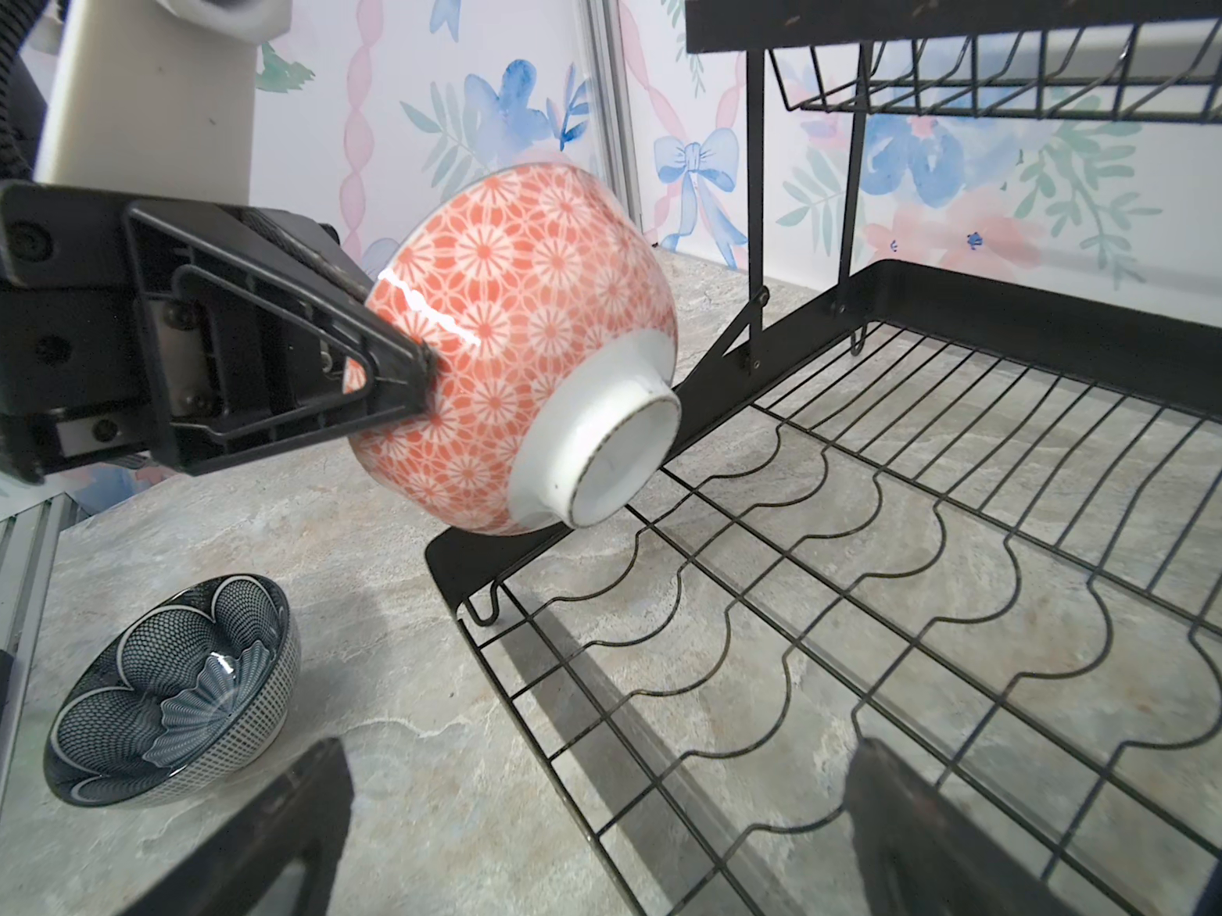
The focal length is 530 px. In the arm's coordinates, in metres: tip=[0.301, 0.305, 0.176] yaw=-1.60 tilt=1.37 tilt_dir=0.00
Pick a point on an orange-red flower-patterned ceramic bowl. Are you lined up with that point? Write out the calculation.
Orange-red flower-patterned ceramic bowl: at (529, 324)
Where the gripper would land if it went straight down: below the image
Error right in the image ~ -0.012 m
Error up in the image ~ 0.079 m
Image right, in the arm's axes = (cos(yaw), sin(yaw)) = (cos(-1.60), sin(-1.60)) = (-0.029, -1.000)
Image up, in the arm's axes = (-sin(yaw), cos(yaw)) = (1.000, -0.029)
Move = error right * image right + error up * image up = -0.012 * (-0.029, -1.000) + 0.079 * (1.000, -0.029) = (0.079, 0.010) m
Goal = tip + move = (0.301, 0.305) + (0.079, 0.010) = (0.380, 0.315) m
Distance to move = sqrt(0.079**2 + 0.010**2) = 0.080 m
Lined up (within 0.02 m)? 0.080 >= 0.02, so no
